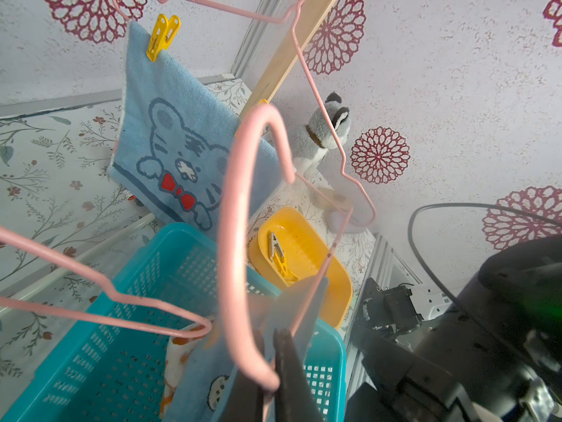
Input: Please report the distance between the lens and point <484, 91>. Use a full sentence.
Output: The depth of point <484, 91> is 22.2 in.
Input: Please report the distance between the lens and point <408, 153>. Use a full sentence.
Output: The depth of point <408, 153> is 27.4 in.
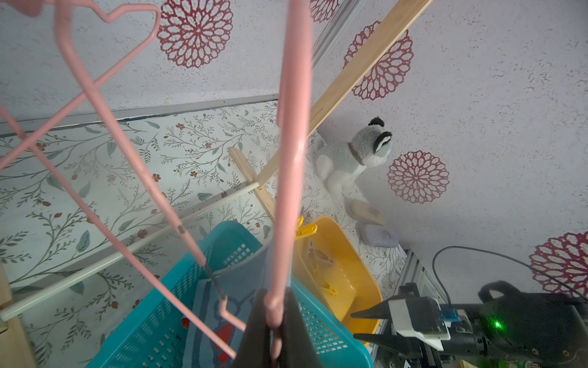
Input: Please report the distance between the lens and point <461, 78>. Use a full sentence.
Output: The depth of point <461, 78> is 21.2 in.
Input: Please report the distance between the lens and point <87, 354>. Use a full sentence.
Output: The depth of point <87, 354> is 10.3 in.
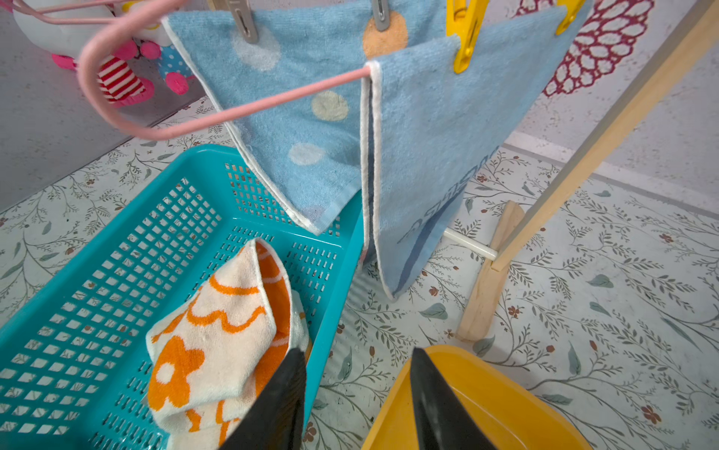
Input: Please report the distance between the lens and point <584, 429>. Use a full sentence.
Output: The depth of point <584, 429> is 9.7 in.
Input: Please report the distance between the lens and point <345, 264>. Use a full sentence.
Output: The depth of point <345, 264> is 9.3 in.
